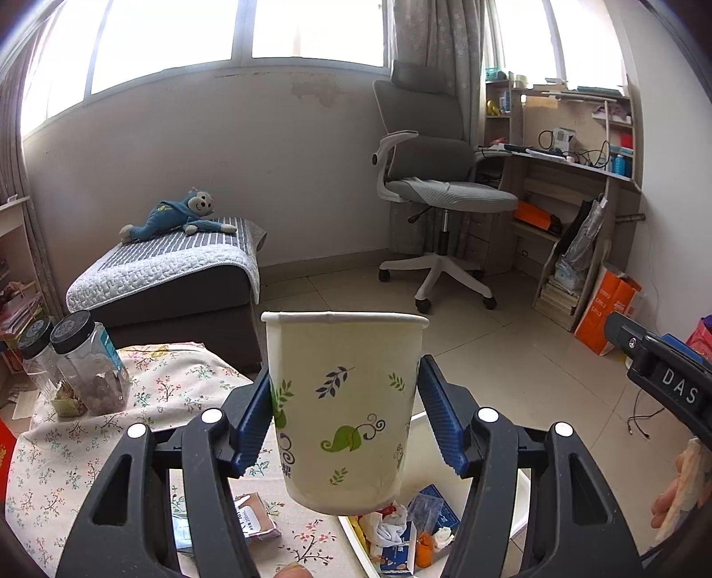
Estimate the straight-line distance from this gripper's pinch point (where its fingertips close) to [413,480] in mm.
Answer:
424

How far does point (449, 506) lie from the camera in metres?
0.37

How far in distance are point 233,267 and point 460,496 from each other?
0.65 m

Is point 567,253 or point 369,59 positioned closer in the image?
point 567,253

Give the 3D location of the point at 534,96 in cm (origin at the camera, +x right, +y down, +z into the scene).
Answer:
(109.3, -117.4, 102.3)

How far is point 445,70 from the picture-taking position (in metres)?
1.03

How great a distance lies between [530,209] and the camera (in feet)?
3.83

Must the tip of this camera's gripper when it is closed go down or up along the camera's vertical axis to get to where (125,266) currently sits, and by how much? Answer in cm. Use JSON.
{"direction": "up", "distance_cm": 10.4}

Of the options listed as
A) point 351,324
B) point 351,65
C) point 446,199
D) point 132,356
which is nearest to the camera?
point 351,324

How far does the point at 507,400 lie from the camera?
0.65 meters

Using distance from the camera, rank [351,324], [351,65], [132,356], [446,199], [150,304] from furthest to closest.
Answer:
[351,65] > [446,199] > [150,304] > [132,356] > [351,324]

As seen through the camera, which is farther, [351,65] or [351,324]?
[351,65]

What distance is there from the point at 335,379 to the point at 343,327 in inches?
0.64

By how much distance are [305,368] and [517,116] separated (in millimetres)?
1836

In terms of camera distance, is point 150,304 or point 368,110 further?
point 368,110

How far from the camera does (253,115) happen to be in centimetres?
93.7

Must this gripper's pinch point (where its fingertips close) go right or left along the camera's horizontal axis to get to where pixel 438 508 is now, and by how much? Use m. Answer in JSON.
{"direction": "right", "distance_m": 0.154}

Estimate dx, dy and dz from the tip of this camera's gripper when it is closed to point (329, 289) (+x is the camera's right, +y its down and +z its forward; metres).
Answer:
(-0.096, -0.056, 1.106)

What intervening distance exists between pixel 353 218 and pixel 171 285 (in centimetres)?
98.0

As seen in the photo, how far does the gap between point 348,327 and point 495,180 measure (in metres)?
1.49

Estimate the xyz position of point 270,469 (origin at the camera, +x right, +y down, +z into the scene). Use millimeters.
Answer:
(-96, 210, 270)

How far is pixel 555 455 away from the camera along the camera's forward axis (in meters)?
0.05

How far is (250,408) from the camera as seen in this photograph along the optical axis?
8.0 centimetres

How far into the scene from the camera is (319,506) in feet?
0.26

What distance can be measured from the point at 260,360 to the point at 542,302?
118.7 cm

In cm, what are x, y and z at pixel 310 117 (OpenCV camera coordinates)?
(-17.7, -79.2, 103.5)

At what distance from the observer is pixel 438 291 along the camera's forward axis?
1.22 metres
